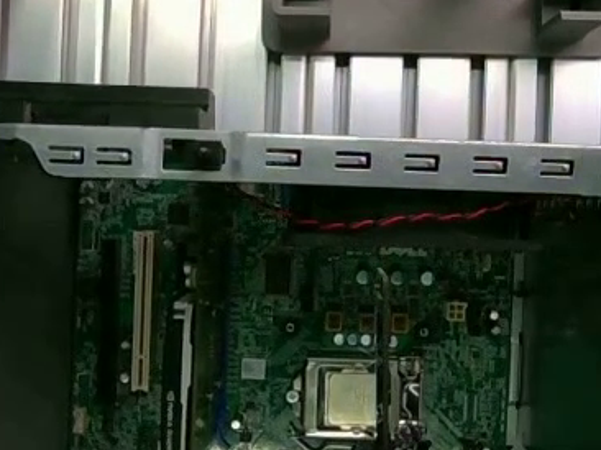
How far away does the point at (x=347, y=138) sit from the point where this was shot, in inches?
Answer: 8.1 inches
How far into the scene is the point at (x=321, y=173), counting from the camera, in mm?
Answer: 206 millimeters
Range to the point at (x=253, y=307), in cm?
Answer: 36.5 centimeters
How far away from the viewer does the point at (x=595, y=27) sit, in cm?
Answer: 33.5 centimeters
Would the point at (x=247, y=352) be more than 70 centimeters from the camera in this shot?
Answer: no
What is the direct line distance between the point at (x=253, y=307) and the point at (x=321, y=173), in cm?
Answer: 17.4 centimeters
